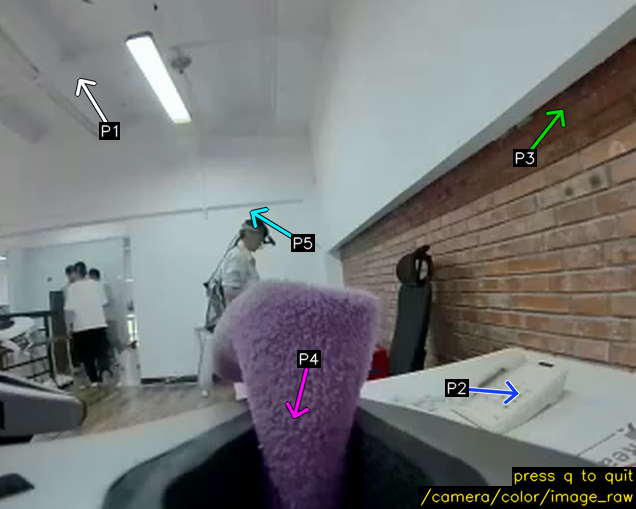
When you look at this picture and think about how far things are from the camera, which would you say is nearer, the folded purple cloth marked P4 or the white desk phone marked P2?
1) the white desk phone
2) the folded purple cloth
2

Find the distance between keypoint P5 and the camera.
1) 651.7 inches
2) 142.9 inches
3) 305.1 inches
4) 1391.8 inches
2

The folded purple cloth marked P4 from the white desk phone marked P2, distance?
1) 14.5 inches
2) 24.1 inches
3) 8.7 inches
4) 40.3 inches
2

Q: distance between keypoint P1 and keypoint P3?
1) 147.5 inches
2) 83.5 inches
1

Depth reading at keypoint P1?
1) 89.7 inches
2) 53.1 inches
1

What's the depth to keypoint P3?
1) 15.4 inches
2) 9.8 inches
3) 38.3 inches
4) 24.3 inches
4

